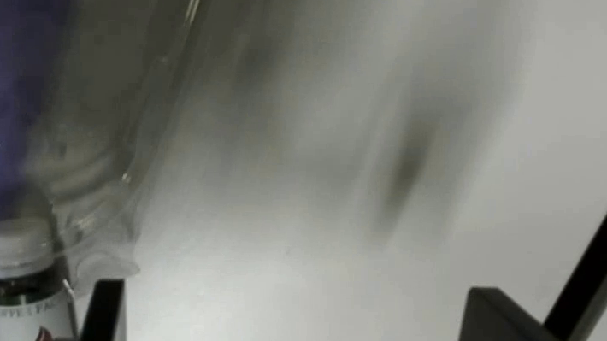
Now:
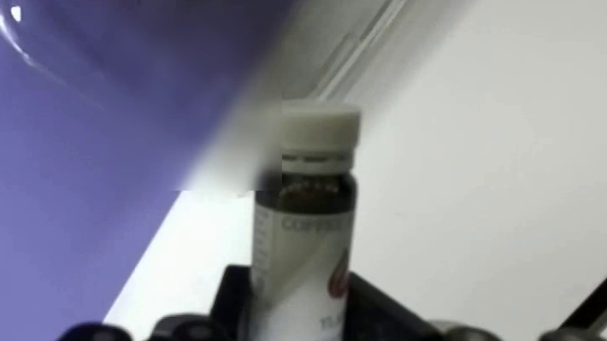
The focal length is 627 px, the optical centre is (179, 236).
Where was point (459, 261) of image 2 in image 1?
[387, 294]
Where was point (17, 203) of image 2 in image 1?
out of view
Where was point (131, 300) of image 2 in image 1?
out of view
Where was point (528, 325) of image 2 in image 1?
out of view
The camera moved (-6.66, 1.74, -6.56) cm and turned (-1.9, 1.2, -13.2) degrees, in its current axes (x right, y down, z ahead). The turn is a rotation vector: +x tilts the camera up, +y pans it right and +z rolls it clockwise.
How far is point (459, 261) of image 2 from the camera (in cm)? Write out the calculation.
Same point in image 1: (387, 294)
Lens distortion: small
With the camera's turn undone = (387, 294) rotated by (1.9, -1.2, 13.2) degrees = (356, 317)
Disparity in x = 356 - 459 = -103 px
Pixels from centre = 356 - 179 = 177 px
Depth = (focal length * move right - pixels from centre * move ahead) / disparity = (627 * (-6.66) - 177 * (-6.56)) / (-103) = (-4175.82 - (-1161.12)) / (-103) = -3014.7 / (-103) = 29.3 cm
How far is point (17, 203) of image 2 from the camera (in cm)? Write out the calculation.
Same point in image 1: out of view, so can't triangulate
Depth ~ 27.9 cm
